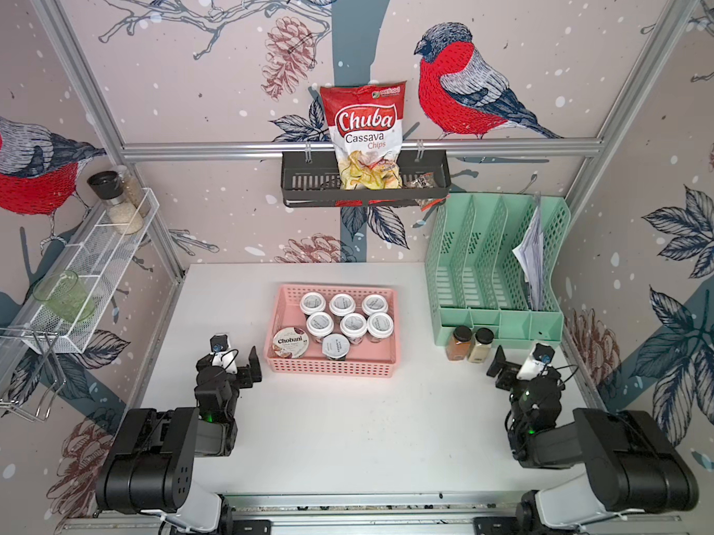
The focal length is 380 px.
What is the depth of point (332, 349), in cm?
96.3
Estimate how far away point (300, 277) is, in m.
1.261
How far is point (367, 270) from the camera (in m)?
1.251
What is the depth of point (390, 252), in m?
1.247
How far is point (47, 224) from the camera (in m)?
0.760
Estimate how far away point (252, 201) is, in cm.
110.3
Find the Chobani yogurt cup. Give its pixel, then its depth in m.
(290, 342), 0.994 m
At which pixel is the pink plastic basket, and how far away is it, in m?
(318, 329), 0.997 m
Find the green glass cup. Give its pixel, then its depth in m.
(63, 291), 0.703 m
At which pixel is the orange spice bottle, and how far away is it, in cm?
(454, 351), 97.7 cm
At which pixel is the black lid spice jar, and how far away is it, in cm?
(108, 185), 79.6 cm
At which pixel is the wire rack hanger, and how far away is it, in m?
(19, 371), 0.685 m
